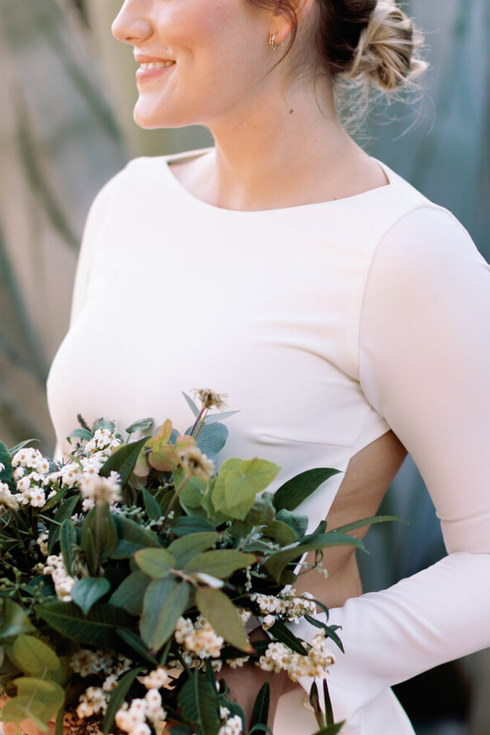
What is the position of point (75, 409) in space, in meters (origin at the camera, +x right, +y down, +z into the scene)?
(-0.19, 0.05, 1.32)

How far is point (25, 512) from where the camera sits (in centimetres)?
103

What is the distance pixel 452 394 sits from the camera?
1145 millimetres

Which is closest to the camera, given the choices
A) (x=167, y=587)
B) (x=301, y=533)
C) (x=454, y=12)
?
(x=167, y=587)

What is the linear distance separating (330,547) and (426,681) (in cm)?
110

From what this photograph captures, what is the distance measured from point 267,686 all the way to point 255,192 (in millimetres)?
564

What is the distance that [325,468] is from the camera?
1055 millimetres

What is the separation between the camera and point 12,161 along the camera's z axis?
2045 millimetres

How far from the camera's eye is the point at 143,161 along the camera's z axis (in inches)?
59.7

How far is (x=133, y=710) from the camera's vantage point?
0.88 metres

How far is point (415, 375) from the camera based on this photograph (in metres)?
1.15

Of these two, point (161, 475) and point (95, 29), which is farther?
point (95, 29)

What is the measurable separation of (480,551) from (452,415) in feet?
0.48

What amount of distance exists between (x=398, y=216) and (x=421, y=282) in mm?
78

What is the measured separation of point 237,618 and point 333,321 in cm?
39

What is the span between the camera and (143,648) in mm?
937

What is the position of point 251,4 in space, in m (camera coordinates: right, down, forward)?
(0.01, -0.39, 1.25)

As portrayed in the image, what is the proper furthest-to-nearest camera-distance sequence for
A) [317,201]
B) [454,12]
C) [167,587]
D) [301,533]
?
[454,12] → [317,201] → [301,533] → [167,587]

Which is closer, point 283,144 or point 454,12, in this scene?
point 283,144

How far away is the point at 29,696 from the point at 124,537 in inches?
5.6

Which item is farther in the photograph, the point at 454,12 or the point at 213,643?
the point at 454,12

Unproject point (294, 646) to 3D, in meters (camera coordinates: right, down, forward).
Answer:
(0.04, 0.23, 1.00)

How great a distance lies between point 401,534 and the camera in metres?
1.94
